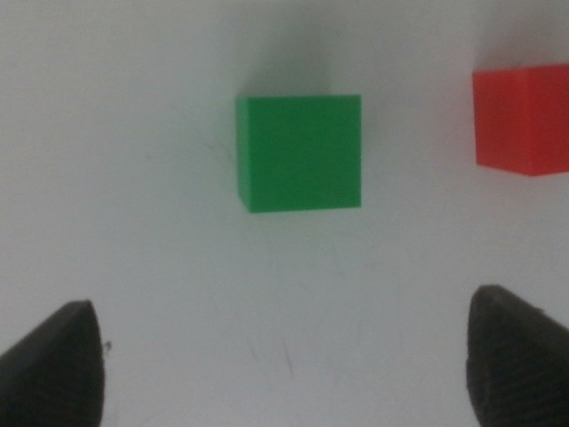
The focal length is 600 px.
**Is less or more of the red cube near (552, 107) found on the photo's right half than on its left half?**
more

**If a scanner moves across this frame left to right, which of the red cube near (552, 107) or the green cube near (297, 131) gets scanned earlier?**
the green cube

